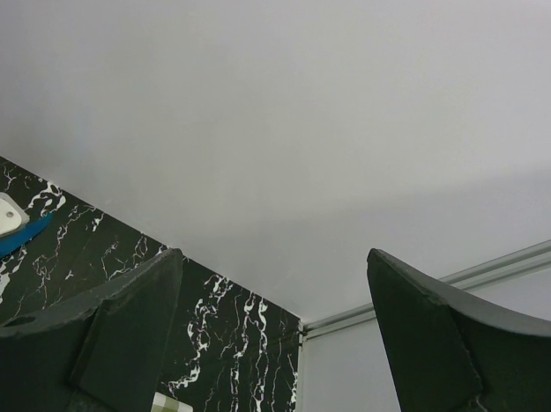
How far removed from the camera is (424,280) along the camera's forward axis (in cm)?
10.3

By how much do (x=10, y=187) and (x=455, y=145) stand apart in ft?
2.15

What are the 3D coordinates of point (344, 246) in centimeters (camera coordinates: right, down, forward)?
(12.4, 7.4, 62.5)

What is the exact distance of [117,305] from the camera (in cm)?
8.9

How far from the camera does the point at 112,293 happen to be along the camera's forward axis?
0.09 metres

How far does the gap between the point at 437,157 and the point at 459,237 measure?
0.19 meters

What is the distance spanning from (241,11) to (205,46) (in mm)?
57

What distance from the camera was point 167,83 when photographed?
424mm

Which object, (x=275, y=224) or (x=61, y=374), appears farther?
(x=275, y=224)

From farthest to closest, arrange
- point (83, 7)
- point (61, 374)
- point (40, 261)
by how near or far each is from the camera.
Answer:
point (40, 261), point (83, 7), point (61, 374)

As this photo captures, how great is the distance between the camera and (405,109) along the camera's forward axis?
16.38 inches

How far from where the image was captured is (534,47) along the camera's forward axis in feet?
1.16

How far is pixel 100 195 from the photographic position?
0.59 meters

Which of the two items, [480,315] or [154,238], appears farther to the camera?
[154,238]

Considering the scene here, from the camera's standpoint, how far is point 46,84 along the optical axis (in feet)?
1.46

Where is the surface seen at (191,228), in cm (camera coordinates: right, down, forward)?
(-15.4, 4.1, 63.5)

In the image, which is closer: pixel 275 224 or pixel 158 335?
pixel 158 335

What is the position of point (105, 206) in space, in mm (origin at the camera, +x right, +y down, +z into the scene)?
(-303, 1, 613)

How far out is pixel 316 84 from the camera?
40.5 centimetres

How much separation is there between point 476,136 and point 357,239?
253 millimetres

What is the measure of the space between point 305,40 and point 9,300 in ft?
1.68

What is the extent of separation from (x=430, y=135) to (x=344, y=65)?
14.8 cm

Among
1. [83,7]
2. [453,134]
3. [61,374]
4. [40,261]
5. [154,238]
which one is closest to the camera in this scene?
[61,374]
